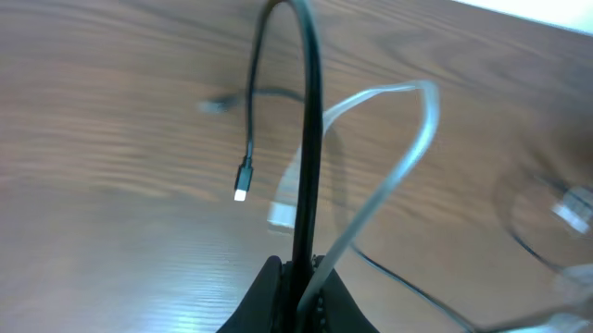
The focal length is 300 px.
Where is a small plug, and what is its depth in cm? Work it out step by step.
Position in the image: (246, 170)
Edges: (239, 200), (248, 158)
Apparent size = √((248 - 239)² + (200 - 158)²) = 43 px
Real size ≈ 5.2 cm
Distance from the camera = focal length × real size / apparent size = 300 × 5.2 / 43 = 36.3 cm
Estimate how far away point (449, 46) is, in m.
0.465
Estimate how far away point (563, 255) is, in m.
0.460
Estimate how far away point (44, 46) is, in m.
0.341
